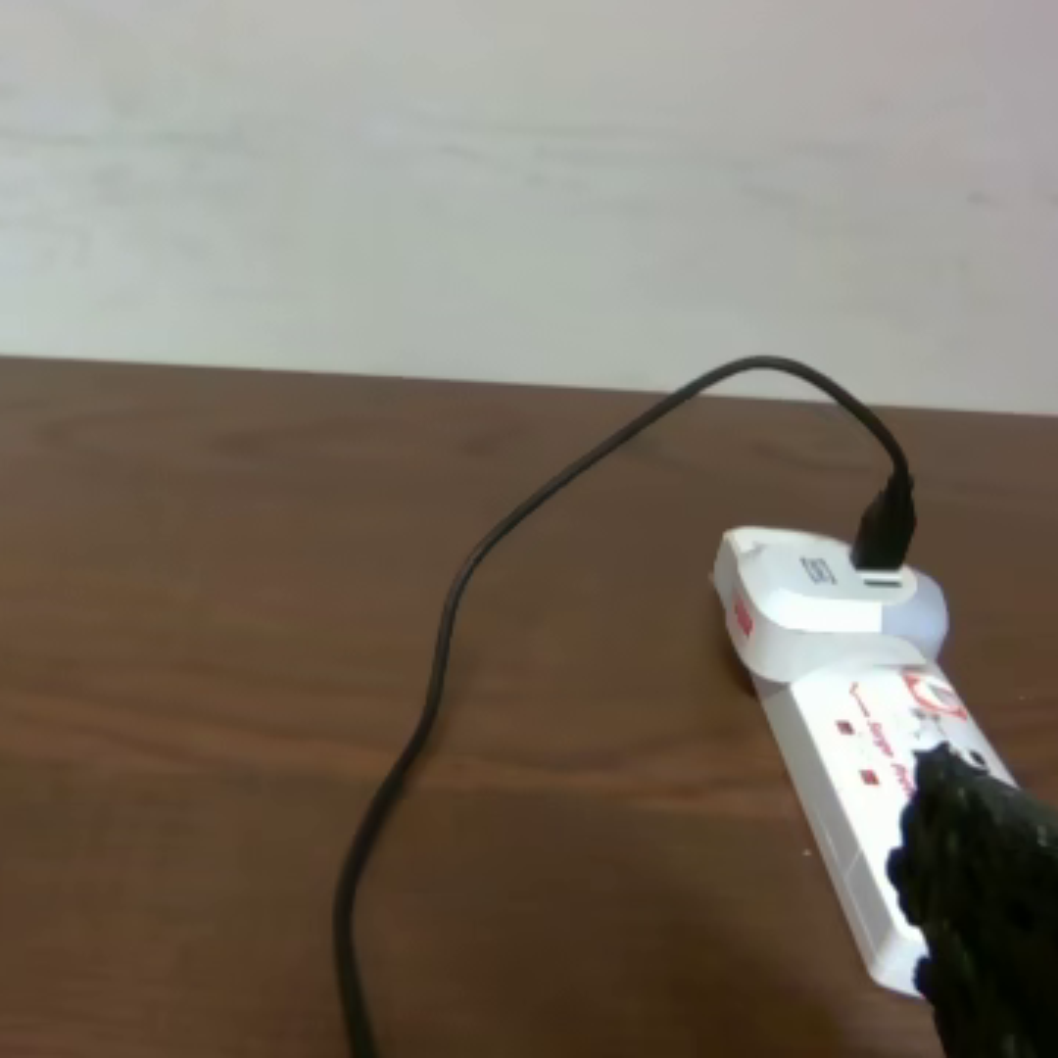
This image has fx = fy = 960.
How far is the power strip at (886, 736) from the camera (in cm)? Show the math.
Actual size ≈ 6.7 cm
Edge pixels: (791, 776), (965, 705)
Size in pixels = √((965 - 791)² + (776 - 705)²) = 188 px
Depth = focal length × actual size / size in pixels = 960 × 6.7 / 188 = 34.2 cm
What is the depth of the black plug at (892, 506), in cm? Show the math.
Actual size ≈ 3.3 cm
Edge pixels: (874, 567), (902, 474)
Size in pixels = √((902 - 874)² + (567 - 474)²) = 97 px
Depth = focal length × actual size / size in pixels = 960 × 3.3 / 97 = 32.7 cm
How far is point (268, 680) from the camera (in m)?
0.363
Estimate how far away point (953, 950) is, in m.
0.084
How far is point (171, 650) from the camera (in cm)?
37.7
